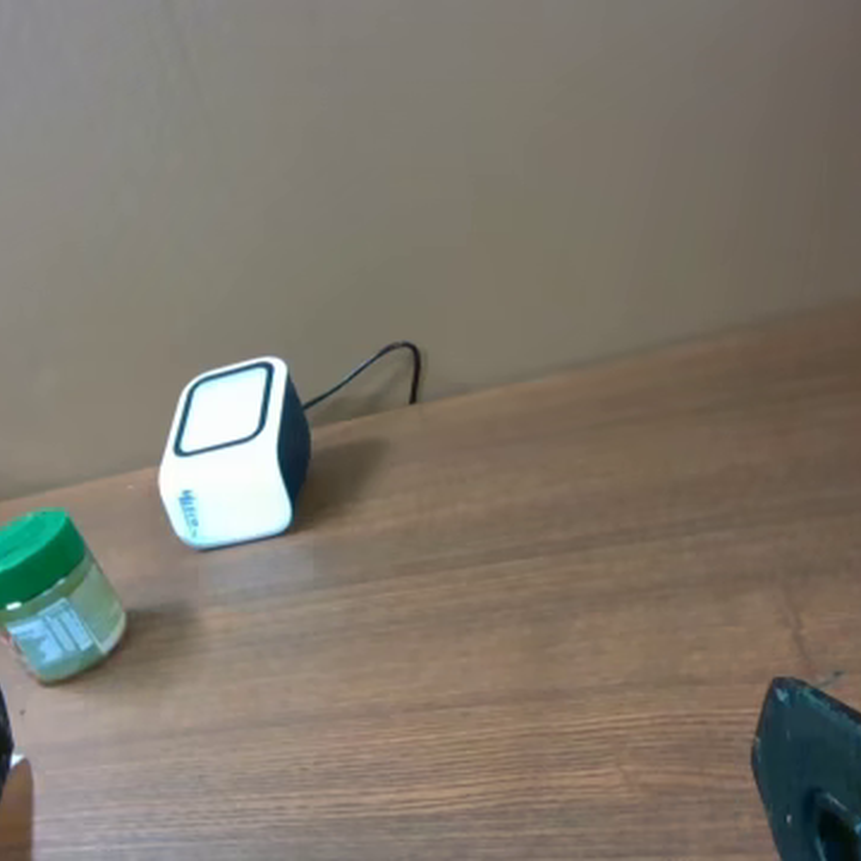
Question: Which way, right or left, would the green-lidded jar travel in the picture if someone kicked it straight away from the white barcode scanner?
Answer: left

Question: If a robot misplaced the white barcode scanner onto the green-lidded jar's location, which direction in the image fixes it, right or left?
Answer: right

